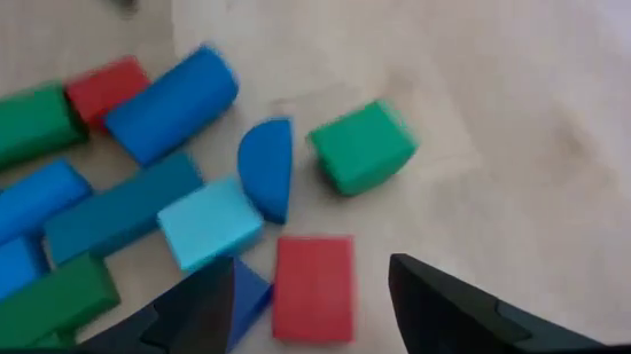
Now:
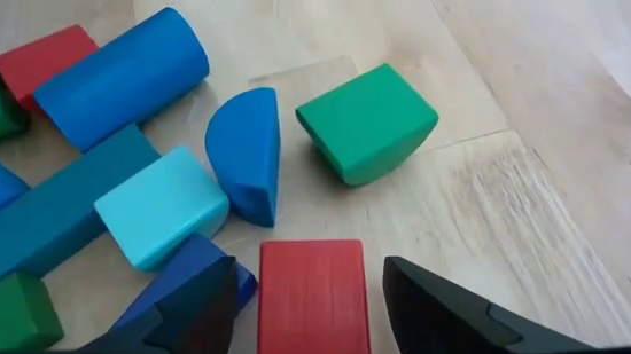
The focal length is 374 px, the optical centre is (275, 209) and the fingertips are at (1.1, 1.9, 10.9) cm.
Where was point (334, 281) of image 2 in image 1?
[332, 267]
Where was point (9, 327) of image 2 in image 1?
[80, 294]
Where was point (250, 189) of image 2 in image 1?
[271, 199]
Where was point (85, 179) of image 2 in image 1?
[147, 190]
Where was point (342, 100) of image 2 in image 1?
[342, 130]
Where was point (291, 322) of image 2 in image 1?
[299, 297]
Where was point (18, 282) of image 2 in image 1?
[90, 261]
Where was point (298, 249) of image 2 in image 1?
[306, 243]
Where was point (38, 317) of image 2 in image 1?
[103, 287]
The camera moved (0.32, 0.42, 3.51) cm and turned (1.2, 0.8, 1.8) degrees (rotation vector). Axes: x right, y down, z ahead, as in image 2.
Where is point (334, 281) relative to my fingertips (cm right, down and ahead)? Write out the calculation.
In image 1: (332, 267)
Lens distortion: small
Corrected for the turn = (332, 267) rotated by (-1.2, -0.8, -1.8) degrees = (329, 273)
Parallax in y = 273 − 281 = -8 px, too small to triangulate
Depth ≈ 9.8 cm
Right of the camera = (x − centre x) × depth / focal length = (334 − 275) × 9.8 / 374 = 1.5 cm
Down from the camera = (y − centre y) × depth / focal length = (281 − 209) × 9.8 / 374 = 1.9 cm
Offset = (right, down, depth) − fingertips = (1.5, 1.9, 9.8) − (1.1, 1.9, 10.9) = (0.4, 0.0, -1.1) cm
Between the fingers? yes
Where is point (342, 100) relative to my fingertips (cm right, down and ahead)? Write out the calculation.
In image 1: (342, 130)
Lens distortion: small
Corrected for the turn = (342, 130) rotated by (-1.2, -0.8, -1.8) degrees = (334, 136)
Parallax in y = 136 − 100 = 36 px
Pixels from centre = 136 − 209 = -73 px
Depth = (focal length × move down − pixels from centre × move ahead) / parallax = (374 × 0.42 − (-73) × 3.51) / 36 = (157.08 − (-256.23)) / 36 = 413.31 / 36 = 11.5 cm
Right of the camera = (x − centre x) × depth / focal length = (342 − 275) × 11.5 / 374 = 2.1 cm
Down from the camera = (y − centre y) × depth / focal length = (100 − 209) × 11.5 / 374 = -3.4 cm
Offset = (right, down, depth) − fingertips = (2.1, -3.4, 11.5) − (1.1, 1.9, 10.9) = (1.0, -5.3, 0.6) cm
Between the fingers? no
